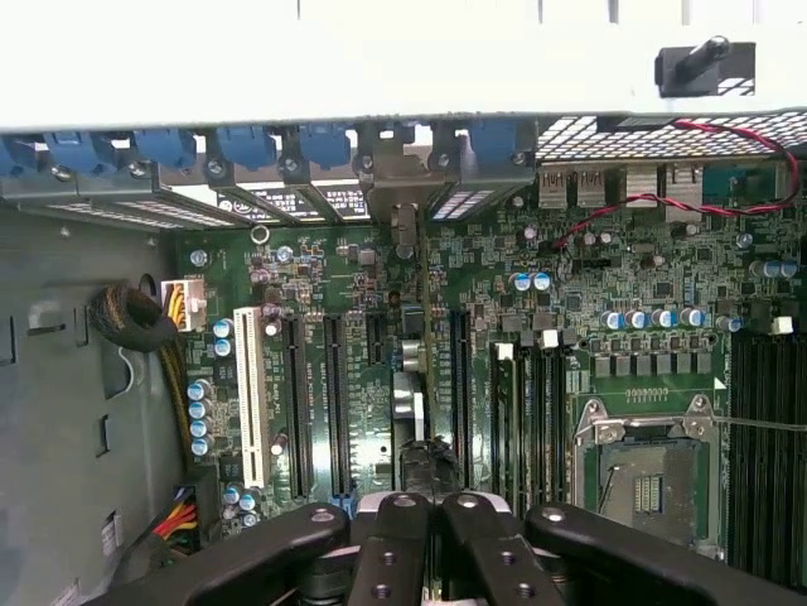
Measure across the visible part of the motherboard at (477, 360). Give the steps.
Real size ≈ 27.5 cm
Opposite edges: (187, 346), (734, 373)
Size in pixels = sqrt((734 - 187)^2 + (373 - 346)^2) = 548 px
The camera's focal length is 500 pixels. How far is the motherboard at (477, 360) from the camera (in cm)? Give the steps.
Depth = focal length * real size / size in pixels = 500 * 27.5 / 548 = 25.1 cm
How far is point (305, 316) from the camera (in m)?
0.243
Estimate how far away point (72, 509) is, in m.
0.168
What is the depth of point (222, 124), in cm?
9.3
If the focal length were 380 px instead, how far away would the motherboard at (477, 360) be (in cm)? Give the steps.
Depth = focal length * real size / size in pixels = 380 * 27.5 / 548 = 19.1 cm
